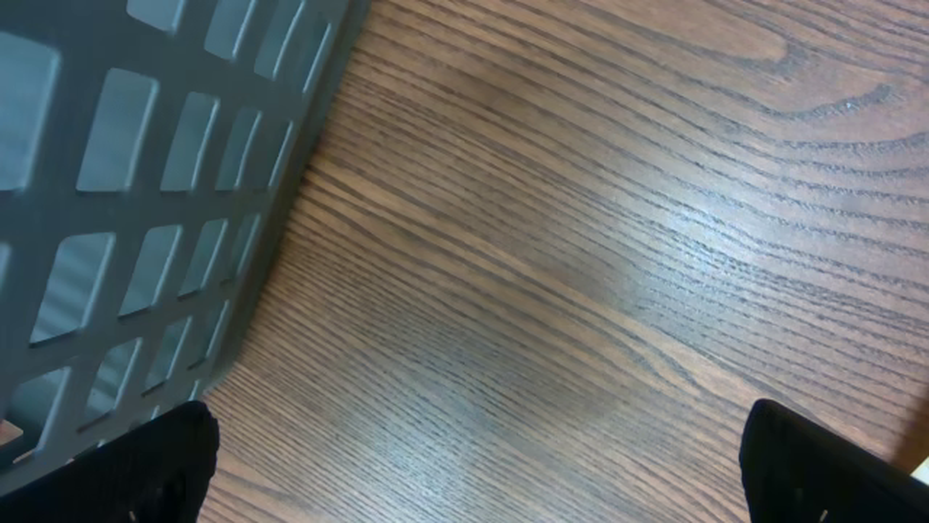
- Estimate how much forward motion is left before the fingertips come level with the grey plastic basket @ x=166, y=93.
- approximately 1.7 in
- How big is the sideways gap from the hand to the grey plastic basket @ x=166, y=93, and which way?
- left by 2.7 in
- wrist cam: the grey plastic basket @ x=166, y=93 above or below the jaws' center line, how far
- up by 2.4 in
